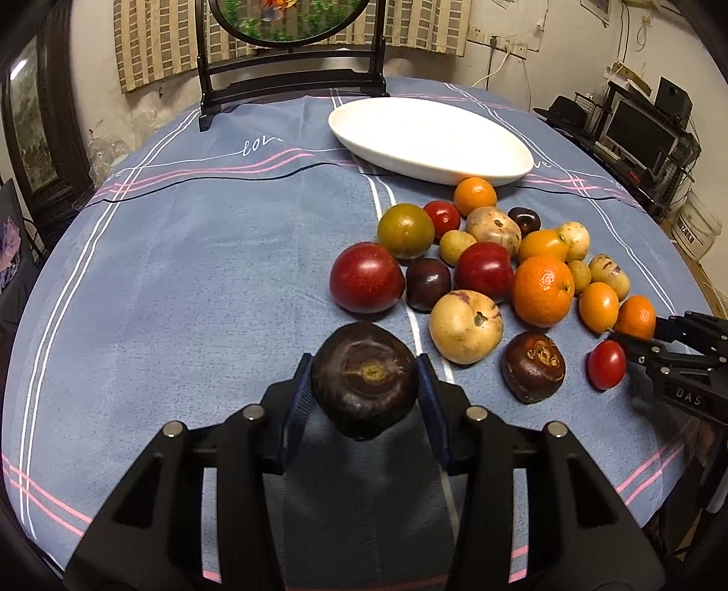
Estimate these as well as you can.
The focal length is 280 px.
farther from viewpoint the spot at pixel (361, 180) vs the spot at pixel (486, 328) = The spot at pixel (361, 180)
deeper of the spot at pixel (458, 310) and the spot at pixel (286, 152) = The spot at pixel (286, 152)
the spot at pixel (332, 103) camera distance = 17.2 inches
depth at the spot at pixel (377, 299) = 5.8 inches
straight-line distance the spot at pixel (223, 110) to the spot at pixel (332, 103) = 9.2 inches
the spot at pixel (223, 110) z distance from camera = 17.3 inches
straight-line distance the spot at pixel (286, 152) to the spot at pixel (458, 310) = 9.6 inches
